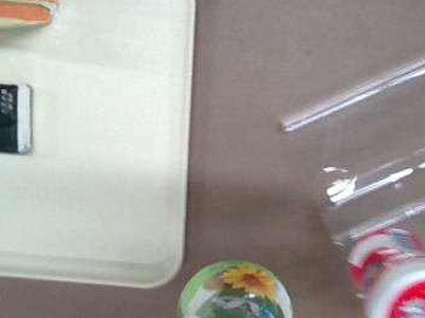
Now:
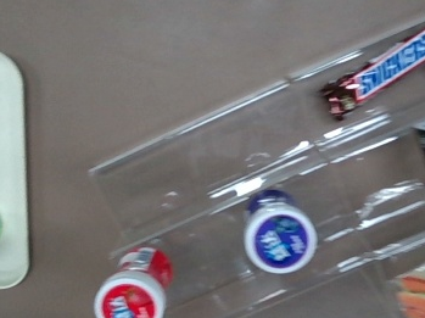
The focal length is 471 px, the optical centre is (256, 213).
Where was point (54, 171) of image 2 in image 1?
[224, 128]
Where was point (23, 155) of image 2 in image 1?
[185, 106]
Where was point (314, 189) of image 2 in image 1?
out of view
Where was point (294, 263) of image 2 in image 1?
out of view
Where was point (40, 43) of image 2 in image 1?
out of view
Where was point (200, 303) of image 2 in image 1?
hidden
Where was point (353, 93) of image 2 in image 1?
out of view
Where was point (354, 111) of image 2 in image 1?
out of view
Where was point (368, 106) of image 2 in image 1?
out of view
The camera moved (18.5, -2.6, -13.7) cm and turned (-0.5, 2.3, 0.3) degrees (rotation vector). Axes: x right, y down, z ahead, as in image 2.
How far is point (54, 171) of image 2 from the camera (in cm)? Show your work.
Match in image 1: (224, 128)
Lens distortion: small
Corrected for the turn = (224, 128) rotated by (0.5, -2.3, -0.3) degrees = (204, 124)
Parallax in x = 204 − 54 = 150 px
Pixels from centre = 204 − 256 = -52 px
Depth = (focal length × move right − pixels from centre × move ahead) / parallax = (471 × 18.5 − (-52) × (-13.7)) / 150 = (8713.5 − 712.4) / 150 = 8001.1 / 150 = 53.3 cm
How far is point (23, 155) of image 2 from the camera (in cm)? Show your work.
Match in image 1: (185, 106)
Lens distortion: small
Corrected for the turn = (185, 106) rotated by (0.5, -2.3, -0.3) degrees = (165, 101)
Parallax in x = 165 − 23 = 142 px
Pixels from centre = 165 − 256 = -91 px
Depth = (focal length × move right − pixels from centre × move ahead) / parallax = (471 × 18.5 − (-91) × (-13.7)) / 142 = (8713.5 − 1246.7) / 142 = 7466.8 / 142 = 52.6 cm
